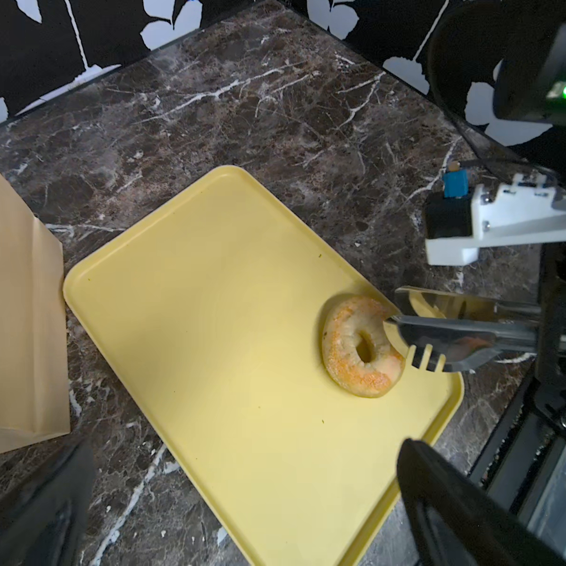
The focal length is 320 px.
Measured from the camera, the tray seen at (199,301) is 14.5 inches away.
Aligning the TCP with the bagel requires a shift to the right.
Measured along the approach axis, the fingertips are short of the bagel by 7.8 inches.
Taken left-right from the claw, the tray is located 2.1 inches left.
